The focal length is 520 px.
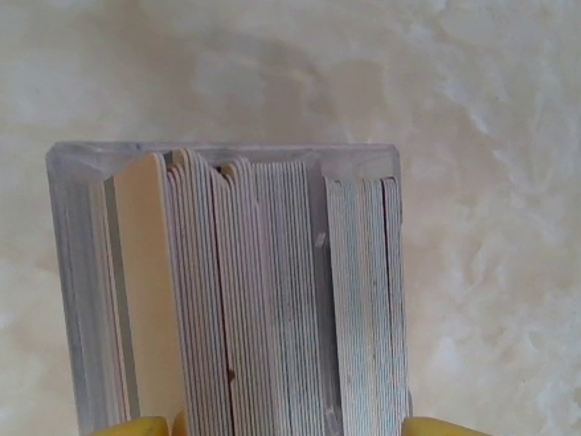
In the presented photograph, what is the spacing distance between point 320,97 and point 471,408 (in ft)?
0.525

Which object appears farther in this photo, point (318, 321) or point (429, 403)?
point (429, 403)

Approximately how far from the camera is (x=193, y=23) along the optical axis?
17.6 cm

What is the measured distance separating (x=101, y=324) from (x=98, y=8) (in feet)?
0.336

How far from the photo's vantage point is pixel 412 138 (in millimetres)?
224

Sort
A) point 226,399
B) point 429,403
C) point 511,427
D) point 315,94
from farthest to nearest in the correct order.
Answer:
point 511,427 > point 429,403 > point 315,94 > point 226,399

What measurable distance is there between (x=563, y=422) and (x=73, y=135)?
28.0 cm

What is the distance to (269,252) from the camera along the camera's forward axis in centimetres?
10.1

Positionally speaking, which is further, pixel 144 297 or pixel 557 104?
pixel 557 104

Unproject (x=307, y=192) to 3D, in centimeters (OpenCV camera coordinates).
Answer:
(0.4, -0.5, 10.9)

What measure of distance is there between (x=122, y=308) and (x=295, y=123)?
4.39 inches

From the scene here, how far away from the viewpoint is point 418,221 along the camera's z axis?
0.739 feet

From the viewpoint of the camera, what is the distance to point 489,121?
9.74 inches

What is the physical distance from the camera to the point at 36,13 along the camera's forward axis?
0.500 feet

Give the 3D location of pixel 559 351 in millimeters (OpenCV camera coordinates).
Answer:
(144, 71, 275)

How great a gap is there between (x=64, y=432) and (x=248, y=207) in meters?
0.107

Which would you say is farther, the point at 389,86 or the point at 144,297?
the point at 389,86

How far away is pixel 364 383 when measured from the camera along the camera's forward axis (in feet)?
0.384

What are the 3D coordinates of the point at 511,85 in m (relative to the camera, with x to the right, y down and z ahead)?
(0.107, -0.064, 0.255)

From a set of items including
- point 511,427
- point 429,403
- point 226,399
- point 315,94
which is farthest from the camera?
point 511,427

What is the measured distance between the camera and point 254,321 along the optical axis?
0.321ft

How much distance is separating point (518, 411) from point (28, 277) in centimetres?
23.5

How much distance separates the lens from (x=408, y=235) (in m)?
0.222
